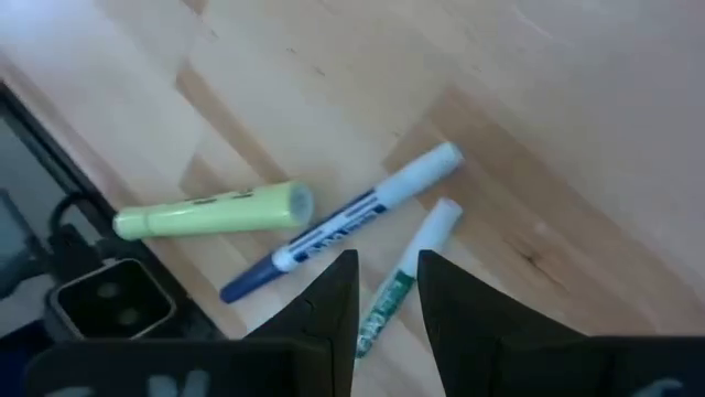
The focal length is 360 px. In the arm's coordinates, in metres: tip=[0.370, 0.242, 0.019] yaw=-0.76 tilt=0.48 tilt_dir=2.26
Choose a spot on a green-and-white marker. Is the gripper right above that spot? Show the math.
Green-and-white marker: at (430, 238)
Going straight down, the gripper lands at: (415, 231)
Error right in the image: about 0.006 m
Error up in the image: about -0.002 m
Image right, in the arm's axes = (cos(yaw), sin(yaw)) = (cos(-0.76), sin(-0.76)) = (0.725, -0.689)
Image up, in the arm's axes = (-sin(yaw), cos(yaw)) = (0.689, 0.725)
Move = error right * image right + error up * image up = 0.006 * (0.725, -0.689) + (-0.002) * (0.689, 0.725) = (0.003, -0.006) m
Goal = tip + move = (0.370, 0.242) + (0.003, -0.006) = (0.373, 0.236) m
Distance to move = sqrt(0.003^2 + (-0.006)^2) = 0.007 m
Lined up (within 0.02 m)? 0.007 < 0.02, so yes
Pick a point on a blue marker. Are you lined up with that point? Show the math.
Blue marker: at (422, 172)
Going straight down, the gripper lands at: (415, 231)
Error right in the image: about 0.006 m
Error up in the image: about 0.025 m
Image right, in the arm's axes = (cos(yaw), sin(yaw)) = (cos(-0.76), sin(-0.76)) = (0.725, -0.689)
Image up, in the arm's axes = (-sin(yaw), cos(yaw)) = (0.689, 0.725)
Move = error right * image right + error up * image up = 0.006 * (0.725, -0.689) + 0.025 * (0.689, 0.725) = (0.022, 0.014) m
Goal = tip + move = (0.370, 0.242) + (0.022, 0.014) = (0.392, 0.256) m
Distance to move = sqrt(0.022^2 + 0.014^2) = 0.026 m
Lined up (within 0.02 m)? 0.026 >= 0.02, so no
